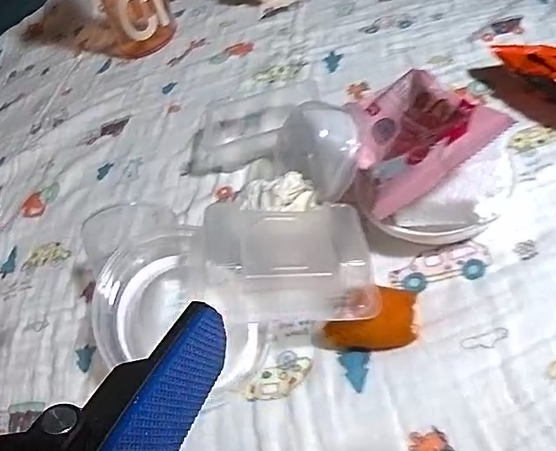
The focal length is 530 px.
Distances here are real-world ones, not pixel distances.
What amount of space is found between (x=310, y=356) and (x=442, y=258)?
8.9 cm

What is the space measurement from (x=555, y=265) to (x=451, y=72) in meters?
0.202

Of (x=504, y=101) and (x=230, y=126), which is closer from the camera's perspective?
(x=504, y=101)

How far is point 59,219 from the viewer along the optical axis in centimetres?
41.2

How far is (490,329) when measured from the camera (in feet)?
0.769

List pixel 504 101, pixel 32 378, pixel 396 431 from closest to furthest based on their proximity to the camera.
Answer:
pixel 396 431 < pixel 32 378 < pixel 504 101

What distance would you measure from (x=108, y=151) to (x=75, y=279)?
0.456 feet

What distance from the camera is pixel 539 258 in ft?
0.822

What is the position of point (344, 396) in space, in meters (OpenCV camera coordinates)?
(0.028, 0.081, 0.239)

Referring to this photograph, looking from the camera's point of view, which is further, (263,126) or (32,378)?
(263,126)

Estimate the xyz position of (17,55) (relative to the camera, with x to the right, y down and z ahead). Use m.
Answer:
(-0.418, -0.234, 0.715)

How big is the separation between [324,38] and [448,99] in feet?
0.812

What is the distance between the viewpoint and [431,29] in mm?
436

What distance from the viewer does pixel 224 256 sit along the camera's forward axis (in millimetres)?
235

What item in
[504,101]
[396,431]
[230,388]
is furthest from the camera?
[504,101]

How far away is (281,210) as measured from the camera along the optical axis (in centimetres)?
27.6

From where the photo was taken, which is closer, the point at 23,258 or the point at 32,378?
the point at 32,378

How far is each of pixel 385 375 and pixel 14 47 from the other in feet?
2.500

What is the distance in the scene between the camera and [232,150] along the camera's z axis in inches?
15.70

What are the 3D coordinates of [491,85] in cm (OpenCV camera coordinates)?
(15.7, -10.5, 36.1)

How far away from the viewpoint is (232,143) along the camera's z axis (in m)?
0.404

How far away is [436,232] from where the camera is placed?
0.268m

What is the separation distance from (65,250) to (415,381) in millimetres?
276
